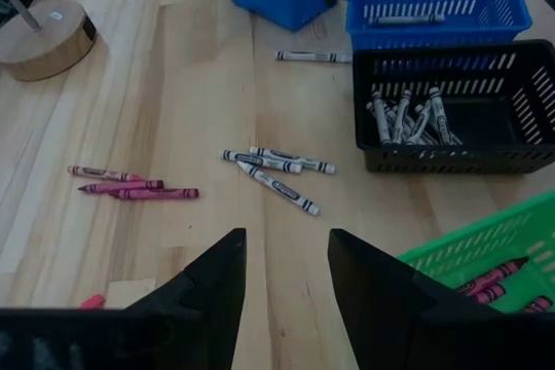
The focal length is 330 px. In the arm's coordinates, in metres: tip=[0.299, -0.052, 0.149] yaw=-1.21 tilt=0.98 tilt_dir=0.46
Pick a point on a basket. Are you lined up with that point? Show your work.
Basket: pixel (515, 109)
Where the gripper would land if lowered straight down: (309, 341)
Offset right in the image ≈ 0.196 m
Offset up in the image ≈ 0.177 m
Image right, in the arm's axes = (cos(yaw), sin(yaw)) = (cos(-1.21), sin(-1.21)) = (0.353, -0.936)
Image up, in the arm's axes = (-sin(yaw), cos(yaw)) = (0.936, 0.353)
Move = offset right × image right + offset up × image up = 0.196 × (0.353, -0.936) + 0.177 × (0.936, 0.353) = (0.235, -0.121) m
New position = tip + move = (0.299, -0.052) + (0.235, -0.121) = (0.534, -0.173) m
Distance to move = √(0.235² + (-0.121)²) = 0.264 m
Lined up (within 0.02 m)? 0.264 ≥ 0.02, so no
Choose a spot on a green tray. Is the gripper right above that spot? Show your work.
Green tray: pixel (538, 230)
Where the gripper would land if lowered straight down: (309, 341)
Offset right in the image ≈ 0.157 m
Offset up in the image ≈ 0.057 m
Image right, in the arm's axes = (cos(yaw), sin(yaw)) = (cos(-1.21), sin(-1.21)) = (0.353, -0.936)
Image up, in the arm's axes = (-sin(yaw), cos(yaw)) = (0.936, 0.353)
Move = offset right × image right + offset up × image up = 0.157 × (0.353, -0.936) + 0.057 × (0.936, 0.353) = (0.109, -0.127) m
New position = tip + move = (0.299, -0.052) + (0.109, -0.127) = (0.408, -0.179) m
Distance to move = √(0.109² + (-0.127)²) = 0.167 m
Lined up (within 0.02 m)? 0.167 ≥ 0.02, so no
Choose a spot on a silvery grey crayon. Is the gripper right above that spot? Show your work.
Silvery grey crayon: pixel (254, 173)
Where the gripper would land if lowered straight down: (309, 341)
Offset right in the image ≈ -0.038 m
Offset up in the image ≈ 0.141 m
Image right, in the arm's axes = (cos(yaw), sin(yaw)) = (cos(-1.21), sin(-1.21)) = (0.353, -0.936)
Image up, in the arm's axes = (-sin(yaw), cos(yaw)) = (0.936, 0.353)
Move = offset right × image right + offset up × image up = -0.038 × (0.353, -0.936) + 0.141 × (0.936, 0.353) = (0.119, 0.085) m
New position = tip + move = (0.299, -0.052) + (0.119, 0.085) = (0.418, 0.033) m
Distance to move = √(0.119² + 0.085²) = 0.146 m
Lined up (within 0.02 m)? 0.146 ≥ 0.02, so no
